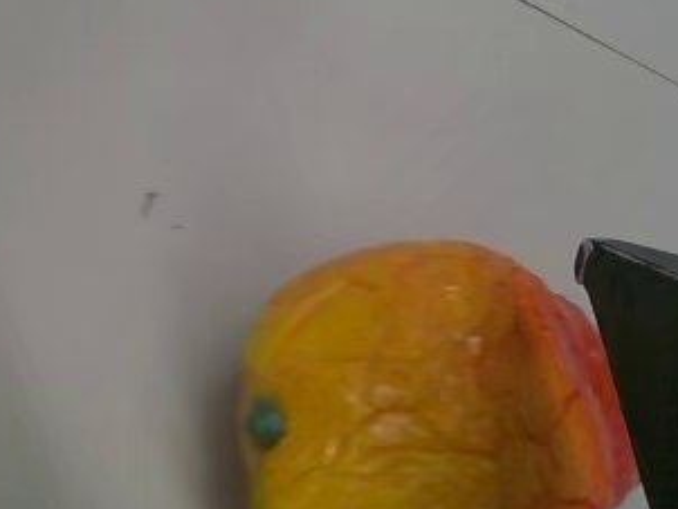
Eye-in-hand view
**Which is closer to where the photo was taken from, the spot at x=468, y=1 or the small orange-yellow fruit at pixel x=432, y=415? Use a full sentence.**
Comparing the spot at x=468, y=1 and the small orange-yellow fruit at pixel x=432, y=415, the smaller distance from the camera belongs to the small orange-yellow fruit at pixel x=432, y=415.

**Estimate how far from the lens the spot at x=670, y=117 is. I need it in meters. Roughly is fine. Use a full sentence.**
The camera sees the spot at x=670, y=117 at a depth of 0.19 meters.

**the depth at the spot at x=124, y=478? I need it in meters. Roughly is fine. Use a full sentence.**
Relative to the camera, the spot at x=124, y=478 sits at a depth of 0.13 meters.

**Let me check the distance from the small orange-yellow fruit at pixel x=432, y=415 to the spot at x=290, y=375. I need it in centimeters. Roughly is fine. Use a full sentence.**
Measured in 3D, the distance from the small orange-yellow fruit at pixel x=432, y=415 to the spot at x=290, y=375 is 2 centimeters.

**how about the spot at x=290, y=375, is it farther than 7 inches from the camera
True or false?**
False

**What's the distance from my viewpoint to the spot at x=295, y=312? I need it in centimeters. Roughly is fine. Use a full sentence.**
Relative to the camera, the spot at x=295, y=312 sits at a depth of 11 centimeters.

